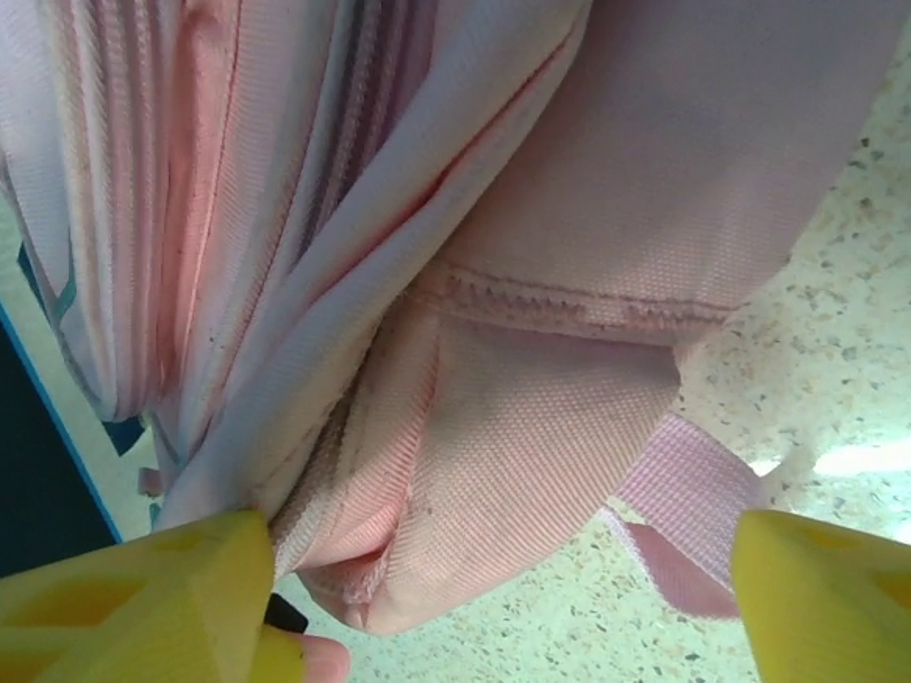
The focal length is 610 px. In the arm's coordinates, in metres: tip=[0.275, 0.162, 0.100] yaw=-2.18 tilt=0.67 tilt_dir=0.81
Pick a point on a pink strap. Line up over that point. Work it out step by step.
Pink strap: pixel (685, 504)
Going straight down, the gripper lands at: (504, 538)
Gap right in the picture: about 0.009 m
Gap up in the picture: about -0.023 m (measured in the arm's xy plane; from this camera angle, the point appears above the landing spot)
Picture right, in the arm's axes = (cos(yaw), sin(yaw)) = (cos(-2.18), sin(-2.18)) = (-0.572, -0.820)
Picture up, in the arm's axes = (-sin(yaw), cos(yaw)) = (0.820, -0.572)
Move = gap right * picture right + gap up * picture up = 0.009 * (-0.572, -0.820) + (-0.023) * (0.820, -0.572) = (-0.024, 0.006) m
Target = tip + move = (0.275, 0.162) + (-0.024, 0.006) = (0.251, 0.168) m
Length of the move = sqrt((-0.024)^2 + 0.006^2) = 0.025 m
Lined up to begin with (within 0.02 m)? 0.025 >= 0.02, so no
